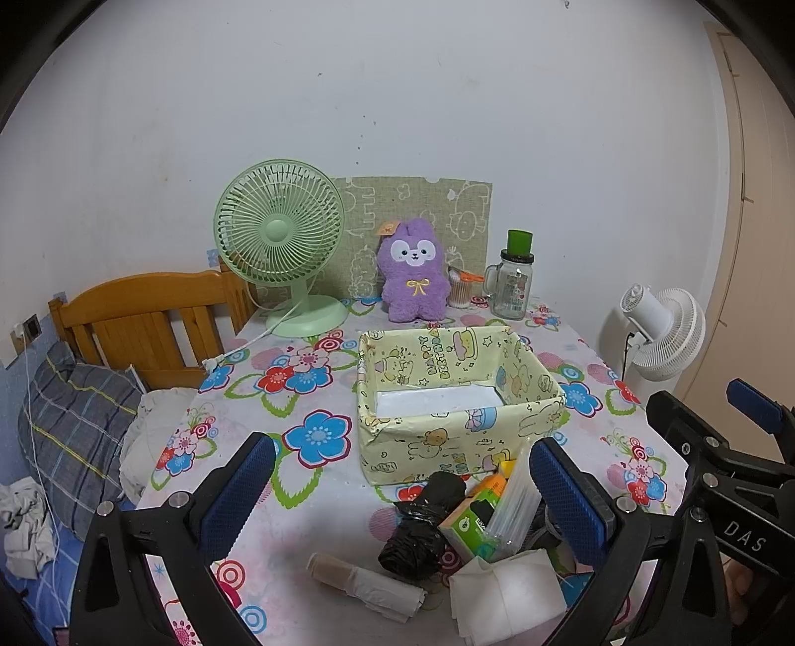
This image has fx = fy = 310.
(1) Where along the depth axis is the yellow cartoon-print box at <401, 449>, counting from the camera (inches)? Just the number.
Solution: 10.2
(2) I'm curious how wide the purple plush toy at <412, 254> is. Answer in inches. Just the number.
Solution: 4.7
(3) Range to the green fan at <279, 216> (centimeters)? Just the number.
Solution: 40.1
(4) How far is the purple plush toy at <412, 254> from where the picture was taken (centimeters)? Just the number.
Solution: 58.9
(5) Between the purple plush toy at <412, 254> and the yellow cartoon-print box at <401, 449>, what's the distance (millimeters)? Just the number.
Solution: 429
